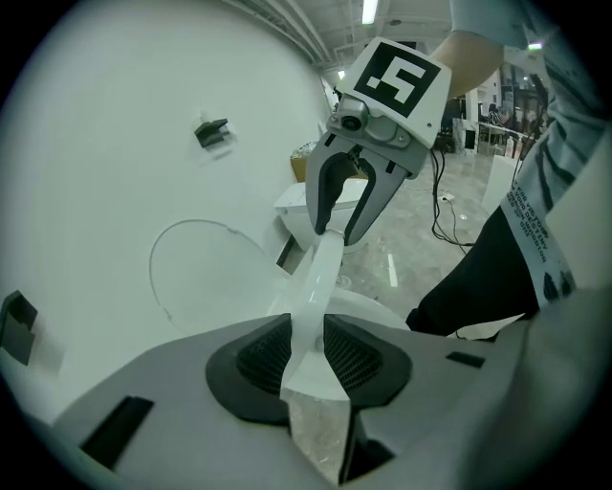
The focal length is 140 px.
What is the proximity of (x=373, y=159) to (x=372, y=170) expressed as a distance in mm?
11

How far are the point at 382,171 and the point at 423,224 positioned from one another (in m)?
1.37

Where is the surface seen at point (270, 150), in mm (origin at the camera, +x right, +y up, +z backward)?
(-307, 787, -1058)

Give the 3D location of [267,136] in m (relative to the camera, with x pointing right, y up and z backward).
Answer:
(-0.330, 0.904, -1.010)

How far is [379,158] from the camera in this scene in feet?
0.37

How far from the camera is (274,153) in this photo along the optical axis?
3.683 ft

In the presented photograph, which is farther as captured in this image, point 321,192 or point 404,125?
point 321,192

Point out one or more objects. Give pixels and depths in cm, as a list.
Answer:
- black bracket (213, 130): 55.1 cm

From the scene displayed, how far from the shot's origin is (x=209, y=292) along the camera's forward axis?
14.89 inches

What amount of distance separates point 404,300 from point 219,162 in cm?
133.0

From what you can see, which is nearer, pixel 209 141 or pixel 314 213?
pixel 314 213

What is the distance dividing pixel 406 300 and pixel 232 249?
0.95 metres

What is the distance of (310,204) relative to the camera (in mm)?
167

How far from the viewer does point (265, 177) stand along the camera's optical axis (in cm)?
102.9

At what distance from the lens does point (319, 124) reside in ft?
7.41

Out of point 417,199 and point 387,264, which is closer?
point 387,264

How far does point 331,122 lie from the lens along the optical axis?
0.401 ft

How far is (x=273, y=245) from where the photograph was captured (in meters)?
1.14
